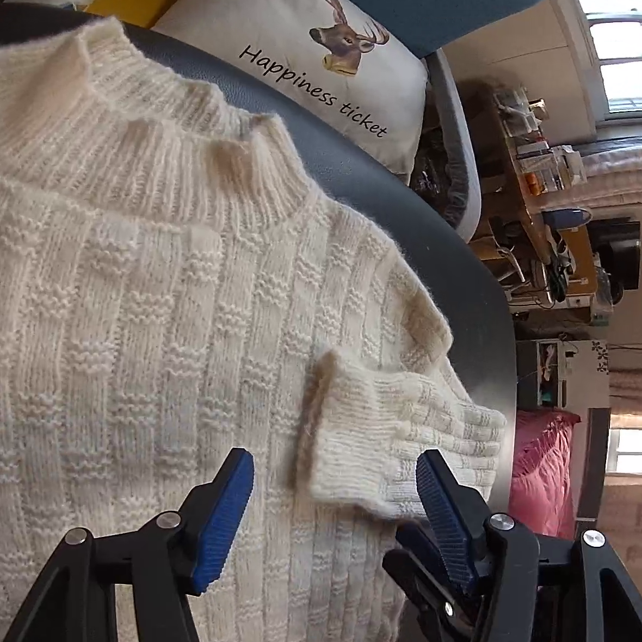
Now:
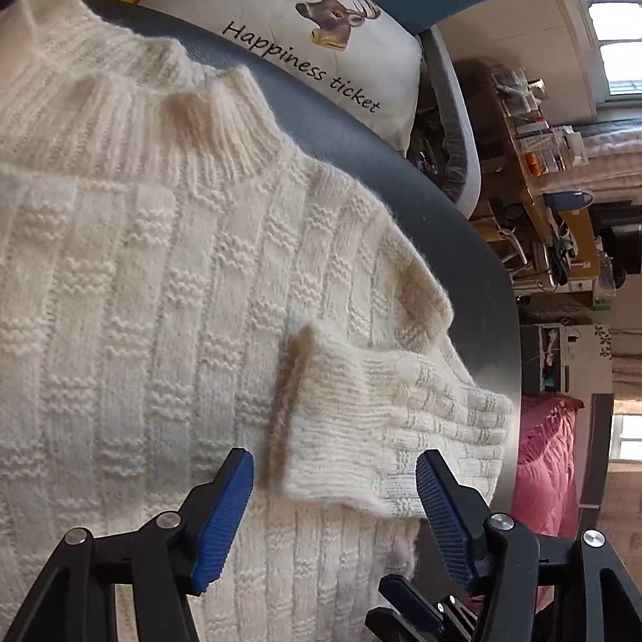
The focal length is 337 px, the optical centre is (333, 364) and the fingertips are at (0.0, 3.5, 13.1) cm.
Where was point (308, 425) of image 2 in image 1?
[330, 436]
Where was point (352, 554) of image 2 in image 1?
[361, 551]
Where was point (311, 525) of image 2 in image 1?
[328, 522]
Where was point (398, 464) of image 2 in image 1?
[402, 472]
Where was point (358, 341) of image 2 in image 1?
[370, 364]
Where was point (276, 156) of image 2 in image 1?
[304, 201]
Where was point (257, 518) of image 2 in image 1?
[284, 515]
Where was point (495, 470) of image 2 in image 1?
[489, 480]
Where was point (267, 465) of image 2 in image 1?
[294, 470]
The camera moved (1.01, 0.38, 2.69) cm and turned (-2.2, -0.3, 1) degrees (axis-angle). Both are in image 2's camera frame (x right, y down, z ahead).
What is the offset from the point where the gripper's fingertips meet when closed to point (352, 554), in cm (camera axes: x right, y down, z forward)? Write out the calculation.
Same point in image 1: (361, 551)
Lens distortion: large, but it has little effect on this depth
With the camera's turn undone = (361, 551) rotated by (2.2, 0.3, -1) degrees = (365, 534)
Disparity in y = 534 - 554 = -20 px
Pixels from centre = 534 - 364 = 170 px
Depth = (focal length · move down - pixels from centre · move ahead) / disparity = (337 · 0.38 - 170 · 2.69) / (-20) = (128.06 - 457.3) / (-20) = -329.24 / (-20) = 16.5 cm
Right of the camera ≈ 1.1 cm
Down from the camera ≈ 10.5 cm
From the fingertips = (right, down, depth) - fingertips = (1.1, 10.5, 16.5) - (0.0, 3.5, 13.1) = (1.1, 7.0, 3.4) cm
Between the fingers? no
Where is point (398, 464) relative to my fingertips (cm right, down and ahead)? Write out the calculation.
Same point in image 1: (402, 472)
Lens distortion: small
With the camera's turn undone = (402, 472) rotated by (2.2, 0.3, -1) degrees = (405, 457)
Disparity in x = 405 - 398 = 7 px, too small to triangulate
Estimated depth ≈ 19.5 cm
Right of the camera ≈ 3.9 cm
Down from the camera ≈ 6.0 cm
From the fingertips = (right, down, depth) - fingertips = (3.9, 6.0, 19.5) - (0.0, 3.5, 13.1) = (3.9, 2.5, 6.4) cm
Between the fingers? no
